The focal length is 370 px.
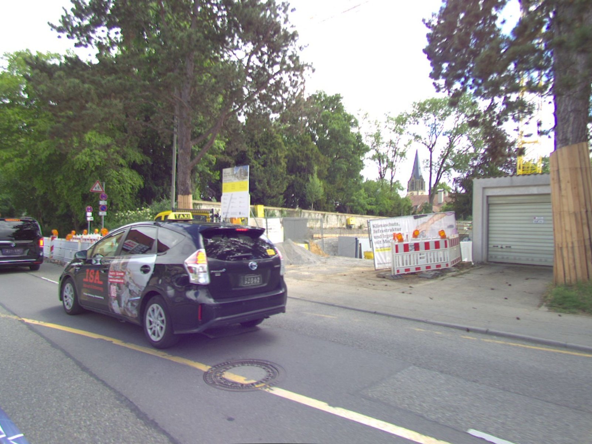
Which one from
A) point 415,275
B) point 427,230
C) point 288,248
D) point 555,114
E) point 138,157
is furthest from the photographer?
point 138,157

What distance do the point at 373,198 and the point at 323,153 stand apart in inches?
388

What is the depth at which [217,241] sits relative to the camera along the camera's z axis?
4.06 metres

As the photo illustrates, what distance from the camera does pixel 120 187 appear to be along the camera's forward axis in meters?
25.9

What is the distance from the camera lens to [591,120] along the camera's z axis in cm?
861

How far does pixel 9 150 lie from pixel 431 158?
69816 mm

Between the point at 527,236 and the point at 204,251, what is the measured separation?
504 inches

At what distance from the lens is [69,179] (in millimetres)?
25820

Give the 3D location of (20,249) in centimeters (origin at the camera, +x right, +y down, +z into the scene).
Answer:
(-906, 88, 1172)

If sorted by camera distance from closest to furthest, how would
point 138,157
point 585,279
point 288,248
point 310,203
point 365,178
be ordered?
point 288,248, point 585,279, point 138,157, point 310,203, point 365,178

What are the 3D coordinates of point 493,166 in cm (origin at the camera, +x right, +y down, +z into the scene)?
(3787, -1039, 7262)

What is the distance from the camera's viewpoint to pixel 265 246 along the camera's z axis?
17.8 feet

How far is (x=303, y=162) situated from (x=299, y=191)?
3891 mm

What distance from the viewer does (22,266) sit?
40.1ft

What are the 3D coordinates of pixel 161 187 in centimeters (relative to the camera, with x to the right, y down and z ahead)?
(-1193, -304, 3225)

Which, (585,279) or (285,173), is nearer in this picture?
(585,279)

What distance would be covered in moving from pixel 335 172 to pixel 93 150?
3537 centimetres

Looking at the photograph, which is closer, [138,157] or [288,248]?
[288,248]

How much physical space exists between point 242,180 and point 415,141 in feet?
221

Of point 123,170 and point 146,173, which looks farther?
point 146,173

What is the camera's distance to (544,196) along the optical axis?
12.8m

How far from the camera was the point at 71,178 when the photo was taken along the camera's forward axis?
2559 cm

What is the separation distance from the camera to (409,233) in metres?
11.9
